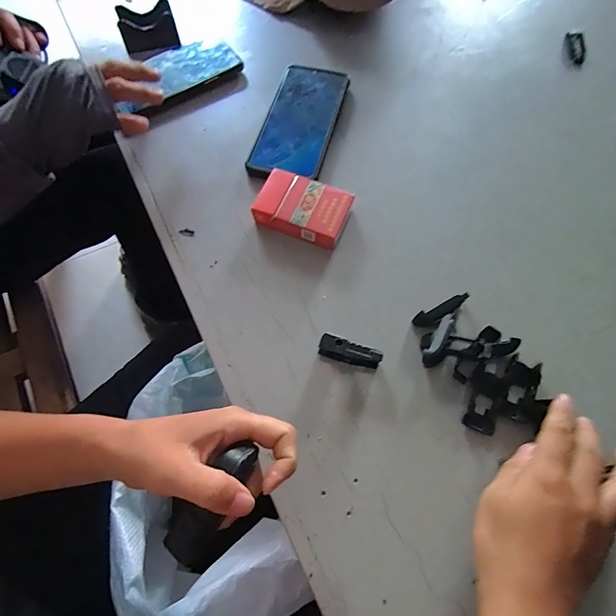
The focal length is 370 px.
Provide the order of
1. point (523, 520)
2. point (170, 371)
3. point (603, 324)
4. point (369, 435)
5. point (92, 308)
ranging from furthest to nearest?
point (92, 308)
point (170, 371)
point (603, 324)
point (369, 435)
point (523, 520)

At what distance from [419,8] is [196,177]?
1.327 ft

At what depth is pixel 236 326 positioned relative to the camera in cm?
33.7

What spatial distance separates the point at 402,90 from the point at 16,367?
68.5cm

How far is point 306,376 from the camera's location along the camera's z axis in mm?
323

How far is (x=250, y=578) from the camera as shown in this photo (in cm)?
32.2

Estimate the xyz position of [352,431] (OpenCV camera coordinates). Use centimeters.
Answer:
(3.6, 10.0, 30.4)

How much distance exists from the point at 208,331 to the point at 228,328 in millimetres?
18

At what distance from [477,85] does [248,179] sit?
0.32 m

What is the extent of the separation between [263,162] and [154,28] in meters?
0.25

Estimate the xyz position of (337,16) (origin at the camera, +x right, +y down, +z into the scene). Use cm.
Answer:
(3.8, -37.3, 48.0)

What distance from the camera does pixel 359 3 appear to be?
0.47m

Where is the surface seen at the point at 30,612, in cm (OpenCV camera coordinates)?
(-23.9, 26.1, 32.2)

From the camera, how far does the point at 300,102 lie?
1.411 feet

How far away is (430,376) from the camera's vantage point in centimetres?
31.9

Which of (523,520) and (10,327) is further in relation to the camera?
(10,327)

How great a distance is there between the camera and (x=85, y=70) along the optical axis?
36.0 centimetres

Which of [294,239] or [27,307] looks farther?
[27,307]

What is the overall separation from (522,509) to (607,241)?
0.999 feet

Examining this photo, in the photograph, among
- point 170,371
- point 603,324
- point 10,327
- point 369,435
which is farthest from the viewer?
point 10,327

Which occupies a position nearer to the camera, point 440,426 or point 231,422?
point 231,422

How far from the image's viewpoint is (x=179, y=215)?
385 mm

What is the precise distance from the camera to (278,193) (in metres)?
0.37
